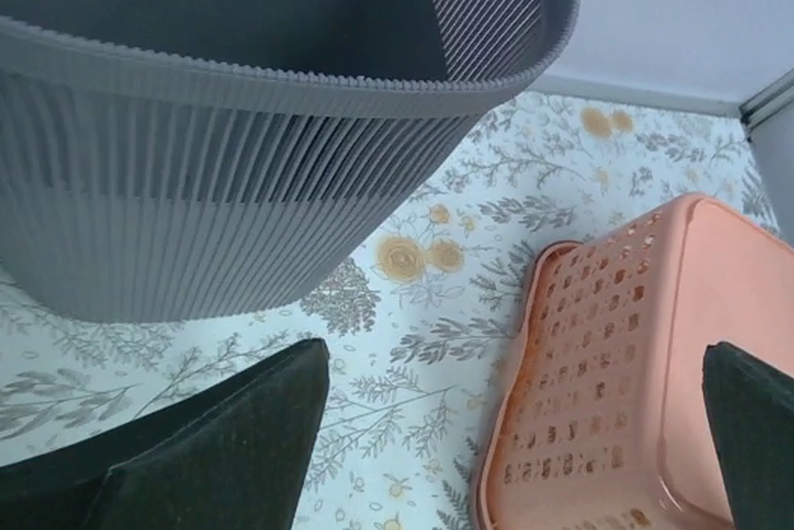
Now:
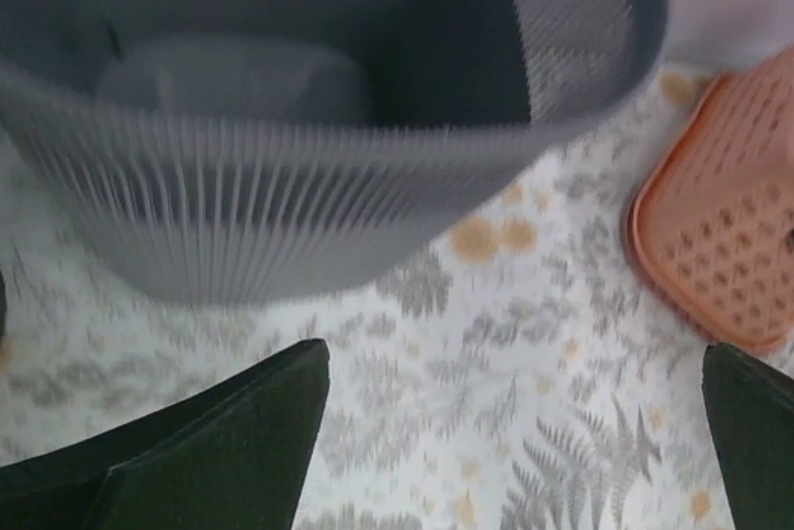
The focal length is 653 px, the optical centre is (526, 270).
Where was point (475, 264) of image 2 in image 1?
[402, 282]
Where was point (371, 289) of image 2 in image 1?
[295, 306]
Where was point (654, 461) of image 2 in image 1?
hidden
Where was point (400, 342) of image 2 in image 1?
hidden
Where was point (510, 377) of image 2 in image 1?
[439, 396]
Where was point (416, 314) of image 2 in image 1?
[342, 331]
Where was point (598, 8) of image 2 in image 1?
[510, 4]
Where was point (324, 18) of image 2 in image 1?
[249, 40]
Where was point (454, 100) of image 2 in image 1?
hidden
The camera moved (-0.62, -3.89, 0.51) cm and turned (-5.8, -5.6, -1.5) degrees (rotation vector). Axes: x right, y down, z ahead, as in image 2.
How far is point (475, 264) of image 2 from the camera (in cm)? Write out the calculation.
Match in image 1: (402, 282)
Lens distortion: small
Without the rotation = (402, 282) rotated by (5.8, 5.6, 1.5) degrees = (467, 214)
Disparity in y = 214 - 264 = -50 px
Pixels from centre = 214 - 270 = -56 px
Depth = (focal length * move down - pixels from centre * move ahead) / disparity = (653 * (-3.89) - (-56) * 0.51) / (-50) = (-2540.17 - (-28.56)) / (-50) = -2511.61 / (-50) = 50.2 cm
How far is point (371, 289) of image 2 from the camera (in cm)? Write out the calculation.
Match in image 1: (295, 306)
Lens distortion: small
Without the rotation = (295, 306) rotated by (5.8, 5.6, 1.5) degrees = (365, 235)
Disparity in y = 235 - 289 = -54 px
Pixels from centre = 235 - 270 = -35 px
Depth = (focal length * move down - pixels from centre * move ahead) / disparity = (653 * (-3.89) - (-35) * 0.51) / (-54) = (-2540.17 - (-17.85)) / (-54) = -2522.32 / (-54) = 46.7 cm
